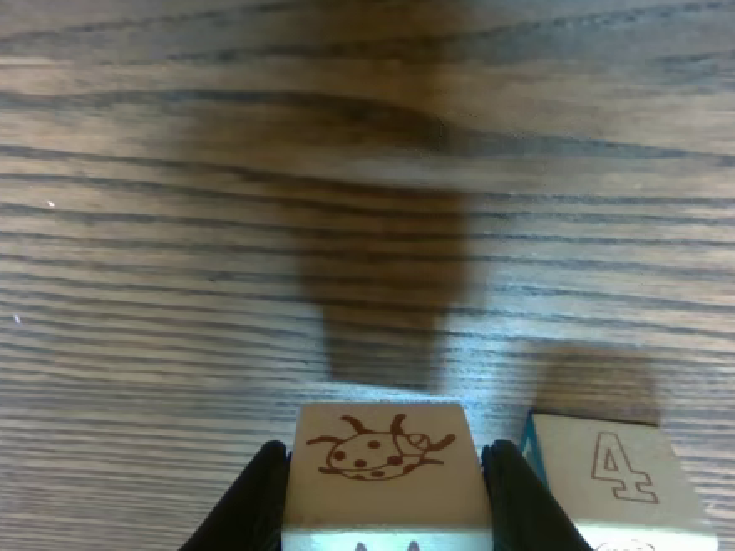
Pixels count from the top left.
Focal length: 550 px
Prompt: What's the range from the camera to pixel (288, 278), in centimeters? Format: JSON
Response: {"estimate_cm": 11.3}

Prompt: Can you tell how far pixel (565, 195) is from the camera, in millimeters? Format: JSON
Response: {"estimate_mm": 99}

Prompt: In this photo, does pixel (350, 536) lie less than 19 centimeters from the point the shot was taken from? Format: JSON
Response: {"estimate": true}

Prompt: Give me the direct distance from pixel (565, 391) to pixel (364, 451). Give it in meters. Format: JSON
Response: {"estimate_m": 0.054}

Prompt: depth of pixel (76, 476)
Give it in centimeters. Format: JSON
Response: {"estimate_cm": 14.9}

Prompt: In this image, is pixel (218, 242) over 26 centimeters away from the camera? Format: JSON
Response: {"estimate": false}

